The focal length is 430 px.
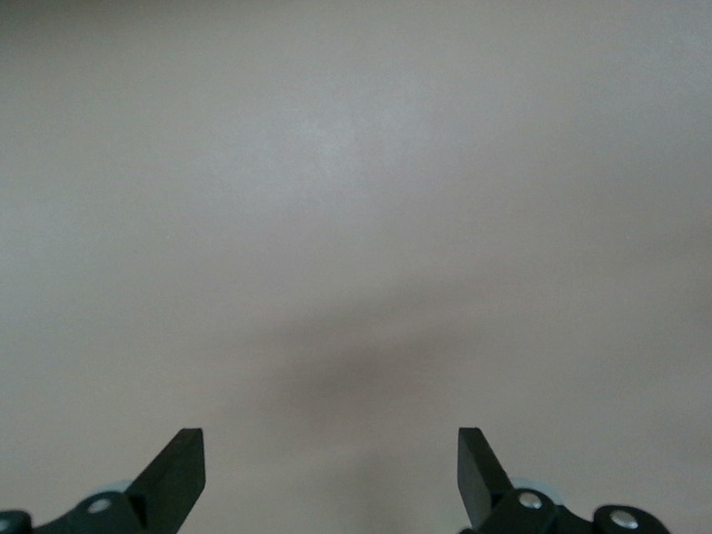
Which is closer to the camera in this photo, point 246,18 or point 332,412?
point 246,18

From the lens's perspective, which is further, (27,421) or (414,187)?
(27,421)

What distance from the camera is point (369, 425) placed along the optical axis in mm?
606

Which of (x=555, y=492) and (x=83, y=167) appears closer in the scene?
(x=83, y=167)

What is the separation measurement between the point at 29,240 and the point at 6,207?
0.050 metres

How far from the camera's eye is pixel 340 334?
0.588 m

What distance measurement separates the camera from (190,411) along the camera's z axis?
60.1 centimetres

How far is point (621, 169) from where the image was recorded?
1.834ft

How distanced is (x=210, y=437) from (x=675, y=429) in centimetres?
66.0

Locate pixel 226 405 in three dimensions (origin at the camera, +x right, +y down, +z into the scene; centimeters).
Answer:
(-18.6, 18.7, 60.1)

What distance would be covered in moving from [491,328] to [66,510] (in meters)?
0.658

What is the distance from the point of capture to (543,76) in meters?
0.541

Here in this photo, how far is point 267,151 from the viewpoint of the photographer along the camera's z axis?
0.552m

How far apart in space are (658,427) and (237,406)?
59.6 cm

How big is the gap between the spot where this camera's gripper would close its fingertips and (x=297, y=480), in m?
0.515

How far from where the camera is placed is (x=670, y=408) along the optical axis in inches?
23.79

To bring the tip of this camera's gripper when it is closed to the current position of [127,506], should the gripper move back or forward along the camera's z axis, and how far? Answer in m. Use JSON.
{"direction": "back", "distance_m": 0.060}

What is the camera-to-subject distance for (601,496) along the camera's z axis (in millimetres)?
623

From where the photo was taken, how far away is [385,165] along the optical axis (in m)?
0.556

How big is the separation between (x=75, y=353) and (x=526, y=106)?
687 mm

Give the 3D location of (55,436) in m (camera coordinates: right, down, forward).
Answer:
(-0.431, 0.233, 0.604)

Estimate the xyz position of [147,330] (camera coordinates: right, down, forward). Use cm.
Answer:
(-28.9, 8.1, 58.6)

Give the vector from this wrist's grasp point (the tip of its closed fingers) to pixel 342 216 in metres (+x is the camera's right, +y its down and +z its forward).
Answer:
(-0.012, -0.135, 0.401)

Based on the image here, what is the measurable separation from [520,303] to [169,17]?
57.8 cm

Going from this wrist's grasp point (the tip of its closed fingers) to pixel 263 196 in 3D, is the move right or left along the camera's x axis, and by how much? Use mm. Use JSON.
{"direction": "left", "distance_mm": 115}
